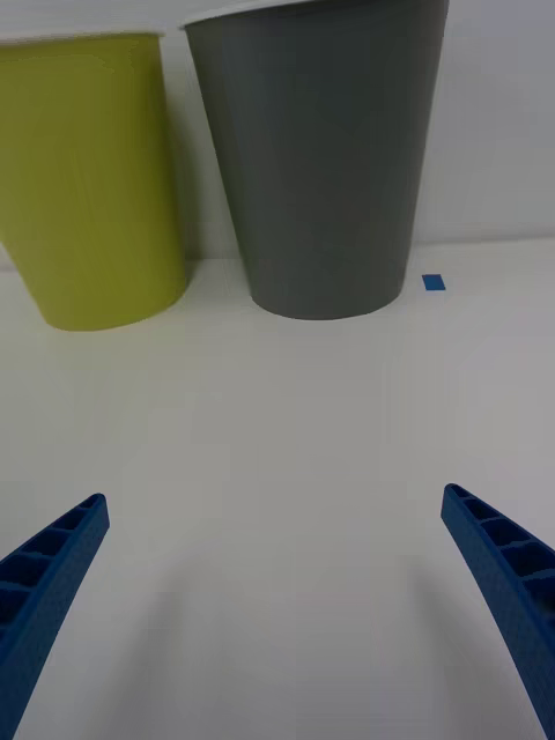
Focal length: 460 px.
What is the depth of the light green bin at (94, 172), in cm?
36.1
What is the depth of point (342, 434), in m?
0.288
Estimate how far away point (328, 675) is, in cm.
17.7
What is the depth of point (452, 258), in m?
0.497
